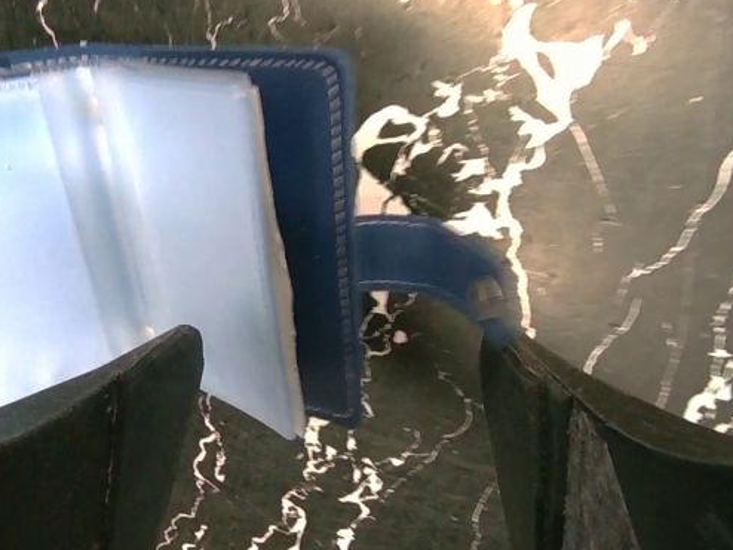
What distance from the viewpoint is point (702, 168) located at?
17.1cm

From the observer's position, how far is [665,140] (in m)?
0.168

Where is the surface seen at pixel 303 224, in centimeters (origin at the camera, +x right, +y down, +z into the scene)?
(-1.4, -1.1, 12.8)

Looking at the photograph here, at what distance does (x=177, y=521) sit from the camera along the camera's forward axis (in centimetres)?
22.9

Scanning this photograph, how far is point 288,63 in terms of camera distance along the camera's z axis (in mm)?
120

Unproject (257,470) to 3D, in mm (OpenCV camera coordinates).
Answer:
(-41, 73, 218)

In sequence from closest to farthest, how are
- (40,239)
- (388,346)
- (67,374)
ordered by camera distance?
(40,239), (67,374), (388,346)

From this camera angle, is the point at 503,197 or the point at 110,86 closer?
the point at 110,86

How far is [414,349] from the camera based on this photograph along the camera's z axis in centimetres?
19.6

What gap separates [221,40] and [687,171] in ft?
0.460

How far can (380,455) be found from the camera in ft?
0.701

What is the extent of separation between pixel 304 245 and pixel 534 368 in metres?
0.055

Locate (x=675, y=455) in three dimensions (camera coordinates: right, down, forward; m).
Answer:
(0.033, 0.020, 0.062)

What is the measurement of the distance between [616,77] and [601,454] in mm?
122

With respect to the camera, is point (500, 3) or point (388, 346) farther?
point (388, 346)

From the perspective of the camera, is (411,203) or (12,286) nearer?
(12,286)

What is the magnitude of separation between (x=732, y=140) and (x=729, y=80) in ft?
0.056

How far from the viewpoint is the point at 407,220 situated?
0.565 feet

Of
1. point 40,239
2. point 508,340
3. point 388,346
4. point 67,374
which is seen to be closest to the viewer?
point 508,340

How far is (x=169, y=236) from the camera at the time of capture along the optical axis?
14.6 centimetres

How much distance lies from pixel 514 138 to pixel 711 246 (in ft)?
0.238

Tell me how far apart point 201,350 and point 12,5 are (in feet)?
0.360

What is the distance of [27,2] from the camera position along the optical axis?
0.159m
